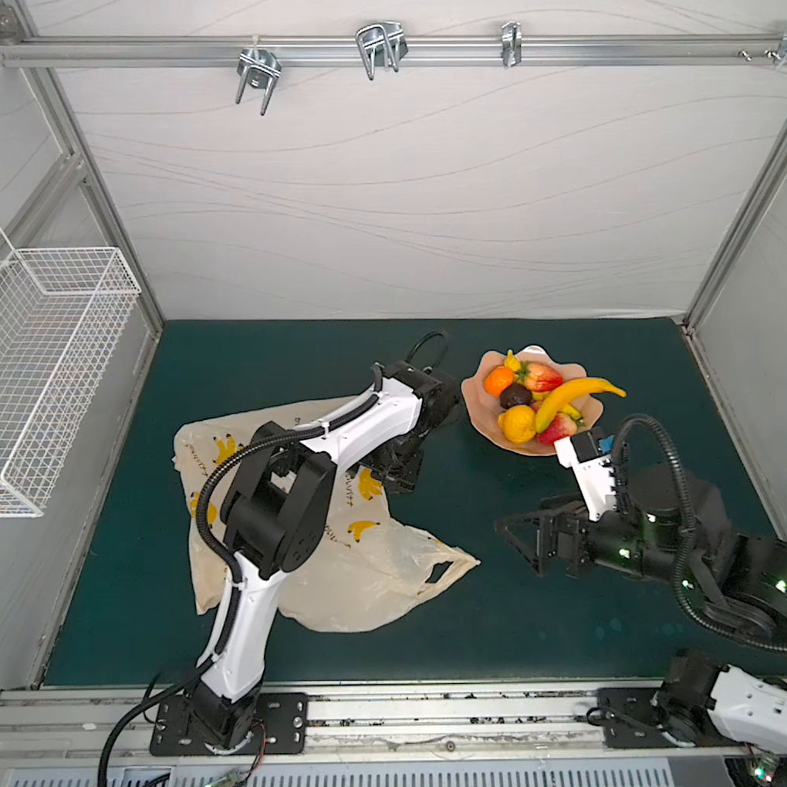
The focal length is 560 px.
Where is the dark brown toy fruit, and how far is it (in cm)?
(517, 394), 105.5 cm
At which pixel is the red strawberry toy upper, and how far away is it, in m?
(540, 377), 1.041 m
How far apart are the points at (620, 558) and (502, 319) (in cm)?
79.3
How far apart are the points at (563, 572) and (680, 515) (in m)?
0.16
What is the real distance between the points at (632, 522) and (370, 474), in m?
0.40
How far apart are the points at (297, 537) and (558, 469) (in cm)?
28.6
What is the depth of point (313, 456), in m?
0.56
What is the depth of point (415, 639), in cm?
83.2
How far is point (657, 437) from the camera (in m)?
0.47
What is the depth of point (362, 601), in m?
0.84
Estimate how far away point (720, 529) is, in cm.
49.1
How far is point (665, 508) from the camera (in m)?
0.49
